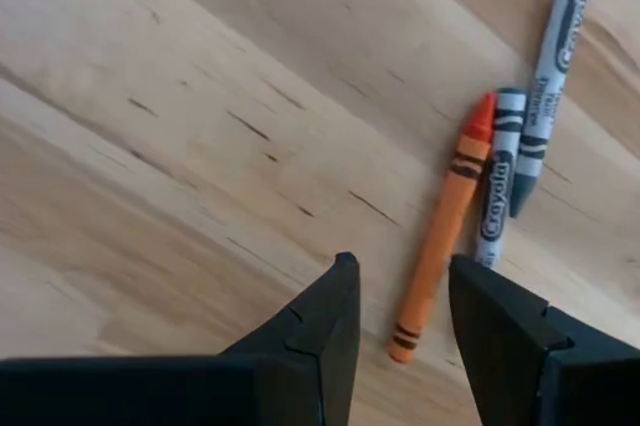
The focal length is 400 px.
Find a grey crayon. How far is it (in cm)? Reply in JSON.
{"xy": [500, 193], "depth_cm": 12.6}
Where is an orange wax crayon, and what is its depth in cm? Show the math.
Location: (441, 227)
Edges: (396, 361), (493, 93)
Apparent span = √((493 - 396)² + (361 - 93)²) = 285 px
Physical span ≈ 9.4 cm
Depth = focal length × physical span / apparent span = 400 × 9.4 / 285 = 13.2 cm
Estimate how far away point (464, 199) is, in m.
0.13
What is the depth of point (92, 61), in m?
0.11
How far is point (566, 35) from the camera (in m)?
0.12
